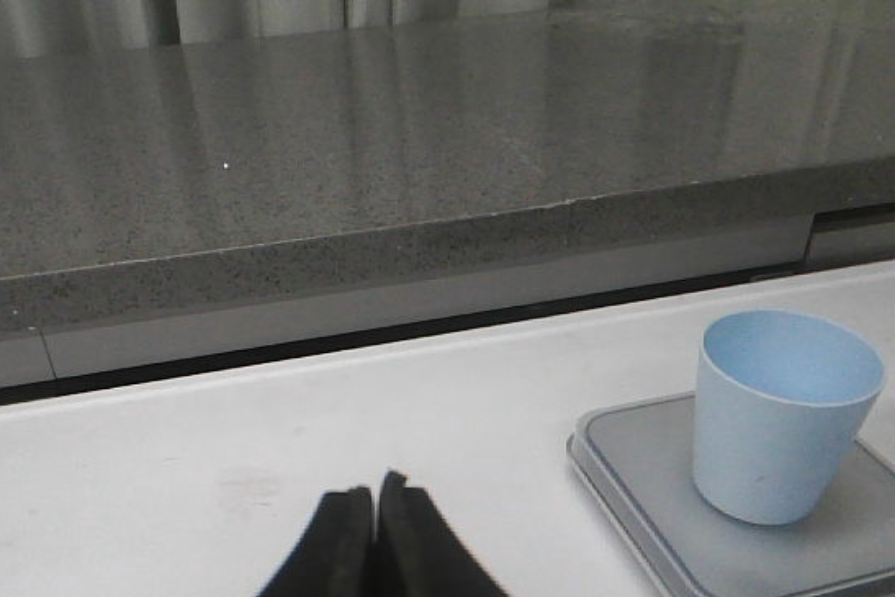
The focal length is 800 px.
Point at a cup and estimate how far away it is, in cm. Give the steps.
Location: (787, 385)
Edge pixels: (719, 507), (815, 316)
Size in the image = sqrt((815 - 719)**2 + (507 - 316)**2) = 214 px
Actual size ~ 10.0 cm
Depth = focal length * actual size / size in the image = 800 * 10.0 / 214 = 37.4 cm
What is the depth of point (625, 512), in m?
0.408
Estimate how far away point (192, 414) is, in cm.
53.9
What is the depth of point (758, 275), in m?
0.658
